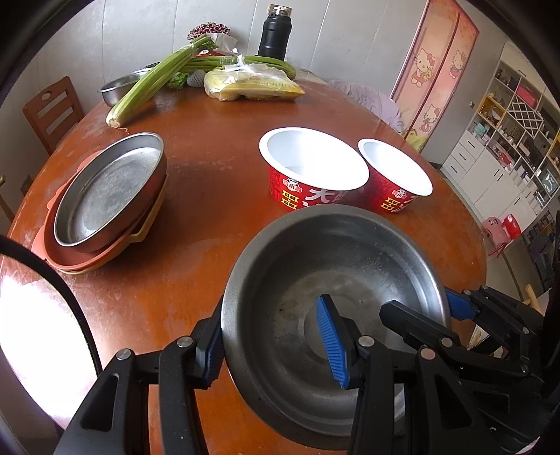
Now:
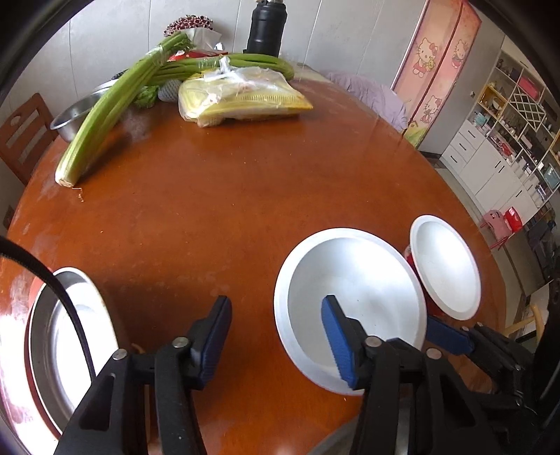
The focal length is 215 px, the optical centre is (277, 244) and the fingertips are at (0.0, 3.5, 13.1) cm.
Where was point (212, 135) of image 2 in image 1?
[228, 107]
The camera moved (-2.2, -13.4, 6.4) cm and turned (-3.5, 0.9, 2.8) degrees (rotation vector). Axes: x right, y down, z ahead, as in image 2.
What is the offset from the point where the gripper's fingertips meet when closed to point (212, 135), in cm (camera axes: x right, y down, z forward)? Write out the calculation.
Match in image 1: (228, 107)
Lens distortion: too large to triangulate
Estimated depth: about 27.0 cm
Right of the camera: about -9.4 cm
Down from the camera: about -15.7 cm
From the fingertips = (right, down, depth) - fingertips = (-9.4, -15.7, 27.0) - (0.0, 3.5, 13.1) = (-9.4, -19.2, 13.9) cm
Is that point where the fingertips would close? no
